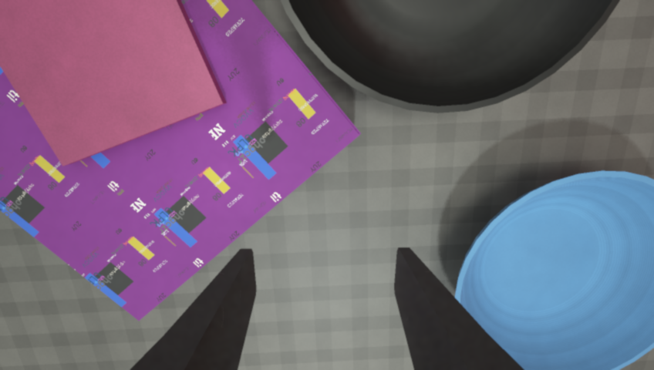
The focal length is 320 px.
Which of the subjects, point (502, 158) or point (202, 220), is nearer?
point (202, 220)

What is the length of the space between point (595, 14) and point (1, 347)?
1.286ft

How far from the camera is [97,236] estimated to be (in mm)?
162

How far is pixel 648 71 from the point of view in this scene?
17.5cm

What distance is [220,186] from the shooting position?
0.16 m

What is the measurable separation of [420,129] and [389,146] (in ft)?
0.07

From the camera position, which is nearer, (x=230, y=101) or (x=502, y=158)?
(x=230, y=101)

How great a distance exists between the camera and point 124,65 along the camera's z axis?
0.438ft

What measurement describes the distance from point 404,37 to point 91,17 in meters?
0.14

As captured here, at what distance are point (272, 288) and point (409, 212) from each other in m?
0.10

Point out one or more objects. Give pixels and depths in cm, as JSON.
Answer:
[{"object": "book", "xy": [178, 169], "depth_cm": 15.3}, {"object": "tile", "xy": [104, 69], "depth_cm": 13.4}, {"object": "bowl", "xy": [568, 274], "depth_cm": 20.6}]

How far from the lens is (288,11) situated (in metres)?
0.13

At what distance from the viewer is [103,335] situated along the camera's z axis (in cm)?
21.6

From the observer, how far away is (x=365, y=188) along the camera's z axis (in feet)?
0.62

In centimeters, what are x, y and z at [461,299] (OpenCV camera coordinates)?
(7.7, 6.6, 18.2)

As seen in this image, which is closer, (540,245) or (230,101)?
(230,101)

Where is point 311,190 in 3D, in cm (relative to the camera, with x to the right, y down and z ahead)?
(-0.9, 0.3, 19.0)

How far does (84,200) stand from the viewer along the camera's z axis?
15.6 cm
